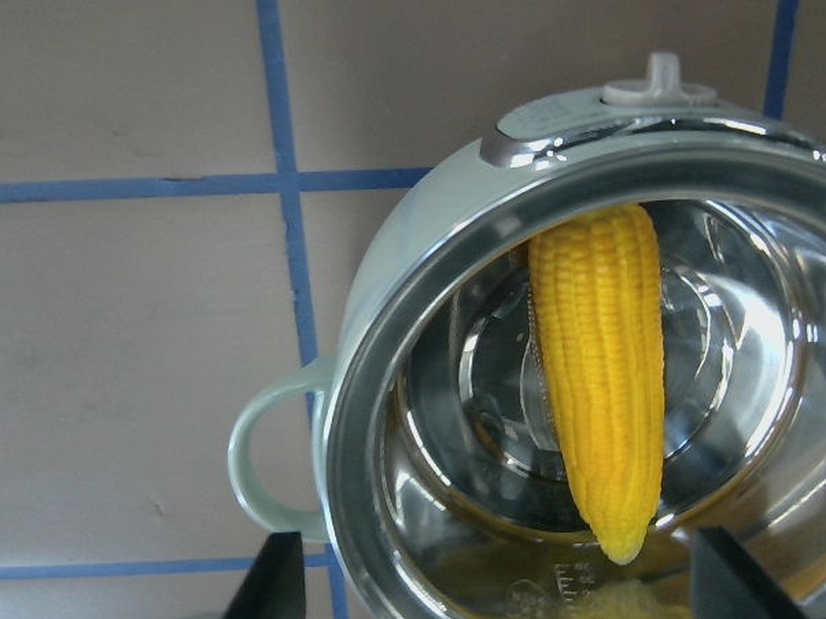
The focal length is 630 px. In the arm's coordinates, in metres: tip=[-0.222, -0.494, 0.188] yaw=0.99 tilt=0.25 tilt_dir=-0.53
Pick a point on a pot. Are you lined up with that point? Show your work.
Pot: pixel (456, 530)
Spot straight below the gripper: (464, 330)
Error right in the picture ≈ -0.005 m
Error up in the picture ≈ -0.085 m
Picture right, in the arm's axes = (cos(yaw), sin(yaw)) = (cos(0.99), sin(0.99)) = (0.549, 0.836)
Picture up, in the arm's axes = (-sin(yaw), cos(yaw)) = (-0.836, 0.549)
Move = error right × picture right + error up × picture up = -0.005 × (0.549, 0.836) + (-0.085) × (-0.836, 0.549) = (0.068, -0.051) m
Target = tip + move = (-0.222, -0.494) + (0.068, -0.051) = (-0.154, -0.545) m
Distance to move = √(0.068² + (-0.051)²) = 0.085 m
Lined up (within 0.02 m)? 0.085 ≥ 0.02, so no
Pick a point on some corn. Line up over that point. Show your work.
Corn: pixel (596, 279)
Spot straight below the gripper: (464, 330)
Error right in the picture ≈ 0.047 m
Error up in the picture ≈ 0.039 m
Picture right, in the arm's axes = (cos(yaw), sin(yaw)) = (cos(0.99), sin(0.99)) = (0.549, 0.836)
Picture up, in the arm's axes = (-sin(yaw), cos(yaw)) = (-0.836, 0.549)
Move = error right × picture right + error up × picture up = 0.047 × (0.549, 0.836) + 0.039 × (-0.836, 0.549) = (-0.007, 0.061) m
Target = tip + move = (-0.222, -0.494) + (-0.007, 0.061) = (-0.229, -0.433) m
Distance to move = √((-0.007)² + 0.061²) = 0.061 m
Lined up before the move (within 0.02 m)? 0.061 ≥ 0.02, so no
